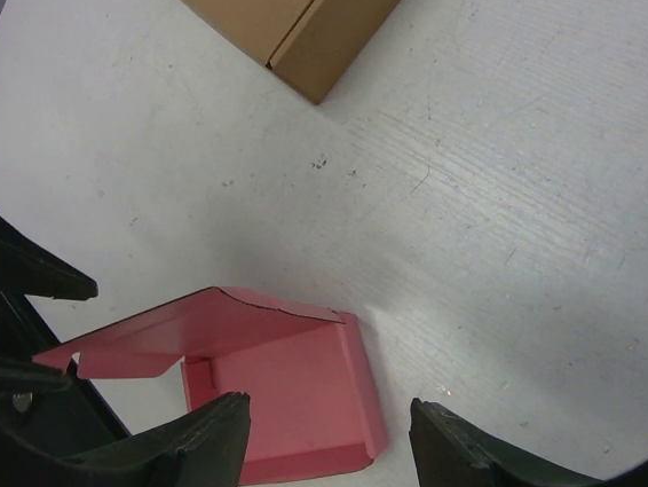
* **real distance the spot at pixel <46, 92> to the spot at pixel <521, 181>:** 42 cm
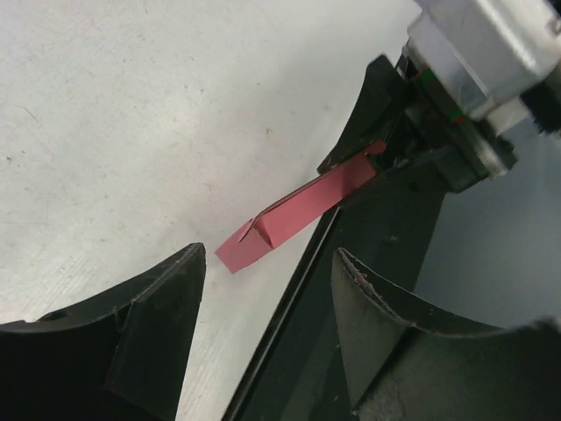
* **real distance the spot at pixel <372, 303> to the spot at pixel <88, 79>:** 35 cm
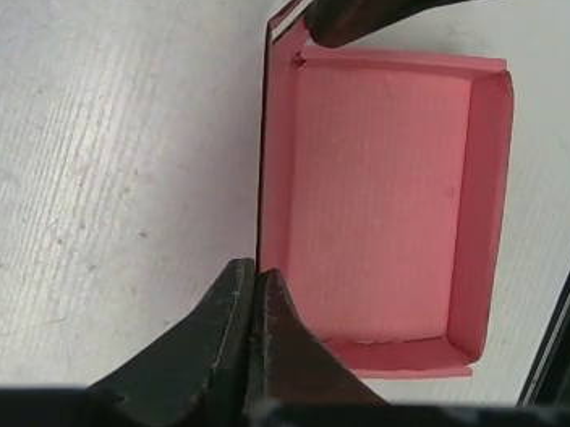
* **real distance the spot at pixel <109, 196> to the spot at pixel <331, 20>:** 14 cm
